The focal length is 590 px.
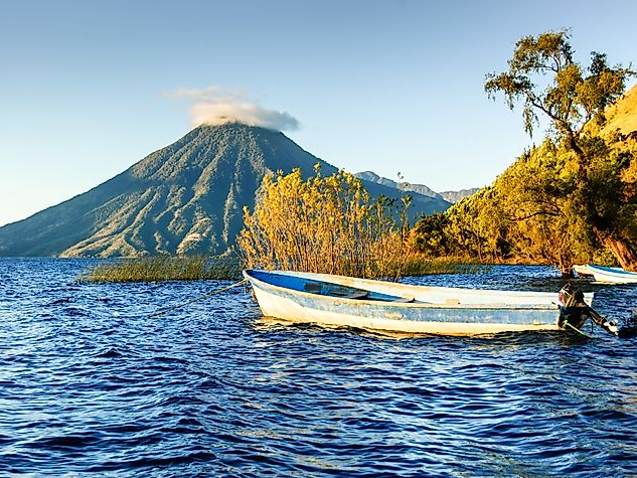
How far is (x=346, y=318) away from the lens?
17.8 meters

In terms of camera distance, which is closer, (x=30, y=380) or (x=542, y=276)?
(x=30, y=380)

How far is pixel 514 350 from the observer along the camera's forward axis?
1418 centimetres

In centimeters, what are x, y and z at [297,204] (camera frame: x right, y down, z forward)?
(-88, -142, 2449)

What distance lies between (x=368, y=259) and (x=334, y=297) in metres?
8.75

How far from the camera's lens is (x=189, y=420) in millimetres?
8968

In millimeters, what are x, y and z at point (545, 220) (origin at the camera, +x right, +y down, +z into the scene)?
(16010, -1273, 41764)

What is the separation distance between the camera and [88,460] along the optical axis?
7327 mm

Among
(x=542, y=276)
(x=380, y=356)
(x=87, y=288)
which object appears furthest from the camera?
(x=542, y=276)

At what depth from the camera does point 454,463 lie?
7.06 m

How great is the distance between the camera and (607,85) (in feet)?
113

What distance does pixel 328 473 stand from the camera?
22.2 feet

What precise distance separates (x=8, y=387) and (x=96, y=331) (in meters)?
7.53

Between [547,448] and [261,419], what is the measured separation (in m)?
4.08

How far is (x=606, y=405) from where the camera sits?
9.47 m

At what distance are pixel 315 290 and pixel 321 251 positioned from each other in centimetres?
392

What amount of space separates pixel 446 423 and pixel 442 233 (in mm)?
67857

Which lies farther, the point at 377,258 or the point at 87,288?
the point at 87,288

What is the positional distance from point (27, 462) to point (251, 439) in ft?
9.19

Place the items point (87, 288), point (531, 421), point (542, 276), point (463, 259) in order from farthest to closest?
1. point (463, 259)
2. point (542, 276)
3. point (87, 288)
4. point (531, 421)

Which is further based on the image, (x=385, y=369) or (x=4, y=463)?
(x=385, y=369)

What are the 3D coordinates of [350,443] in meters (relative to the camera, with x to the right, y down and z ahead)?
(0.43, 2.70, 7.82)

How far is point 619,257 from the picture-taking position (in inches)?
1631
